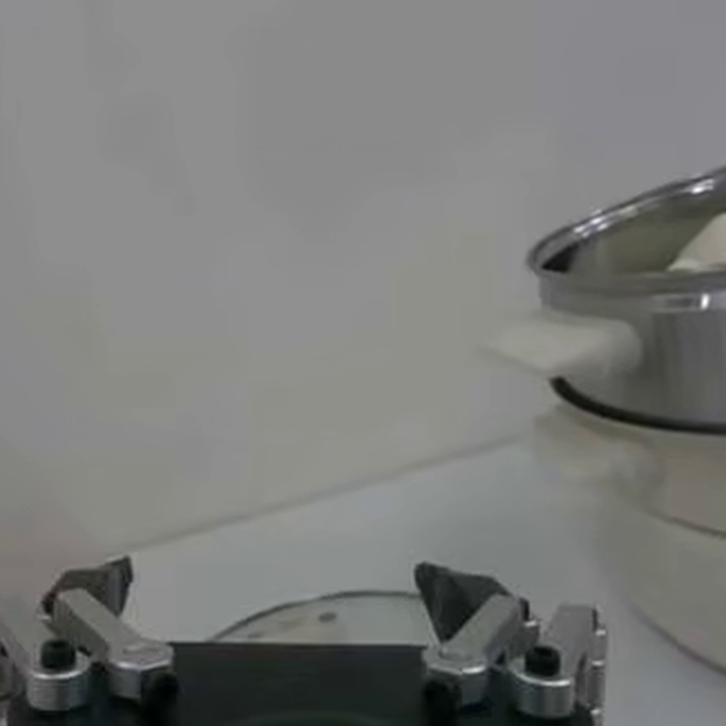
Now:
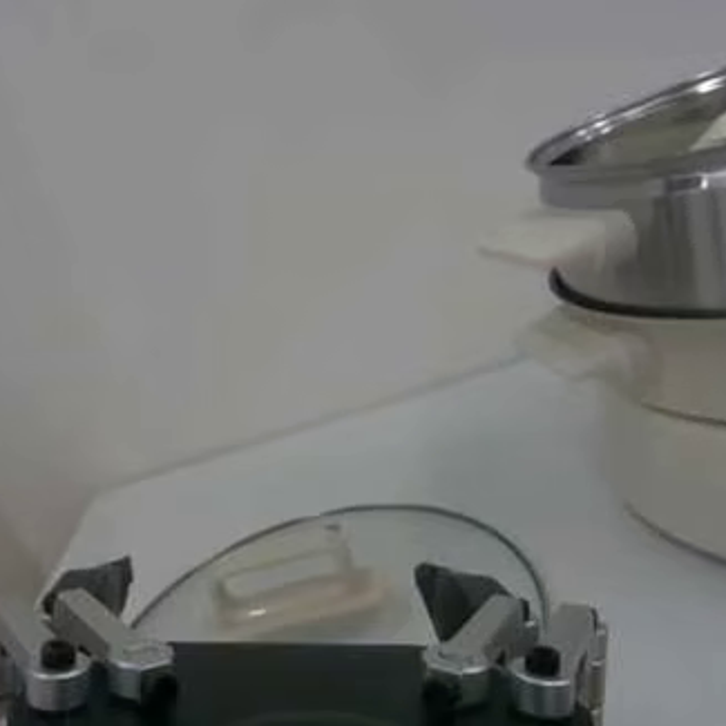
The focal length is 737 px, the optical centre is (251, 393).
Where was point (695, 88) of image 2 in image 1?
[688, 189]
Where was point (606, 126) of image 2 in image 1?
[603, 222]
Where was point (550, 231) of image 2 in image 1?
[552, 338]
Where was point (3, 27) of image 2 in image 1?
[9, 103]
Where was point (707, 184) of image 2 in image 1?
[707, 304]
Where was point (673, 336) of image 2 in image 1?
[676, 447]
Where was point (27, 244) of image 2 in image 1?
[24, 313]
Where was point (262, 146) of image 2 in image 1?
[262, 223]
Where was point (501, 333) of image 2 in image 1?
[497, 412]
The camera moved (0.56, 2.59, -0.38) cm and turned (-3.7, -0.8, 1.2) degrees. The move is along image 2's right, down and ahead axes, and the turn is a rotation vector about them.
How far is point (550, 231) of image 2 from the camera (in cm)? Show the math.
Same point in image 1: (552, 338)
Lens distortion: small
Corrected for the turn = (552, 338) rotated by (3.7, 0.8, -1.2) degrees = (565, 283)
Disparity in y = 283 - 231 = 52 px
Pixels from centre = 283 - 393 = -110 px
Depth = (focal length · move down - pixels from centre · move ahead) / disparity = (737 · 2.59 - (-110) · (-0.38)) / 52 = (1908.83 - 41.8) / 52 = 1867.03 / 52 = 35.9 cm
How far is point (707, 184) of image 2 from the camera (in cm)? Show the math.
Same point in image 1: (707, 304)
Lens distortion: small
Corrected for the turn = (707, 304) rotated by (3.7, 0.8, -1.2) degrees = (724, 244)
Disparity in y = 244 - 184 = 60 px
Pixels from centre = 244 - 393 = -149 px
Depth = (focal length · move down - pixels from centre · move ahead) / disparity = (737 · 2.59 - (-149) · (-0.38)) / 60 = (1908.83 - 56.62) / 60 = 1852.21 / 60 = 30.9 cm
